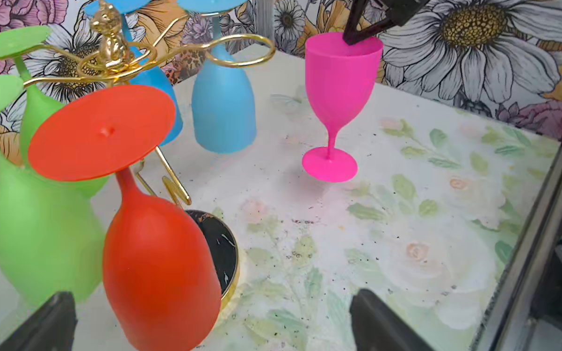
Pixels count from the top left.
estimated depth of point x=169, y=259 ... 19.5cm
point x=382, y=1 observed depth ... 32.3cm
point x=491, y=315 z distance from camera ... 43.1cm
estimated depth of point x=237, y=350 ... 37.8cm
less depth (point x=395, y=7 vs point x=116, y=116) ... point x=116, y=116
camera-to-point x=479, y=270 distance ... 46.7cm
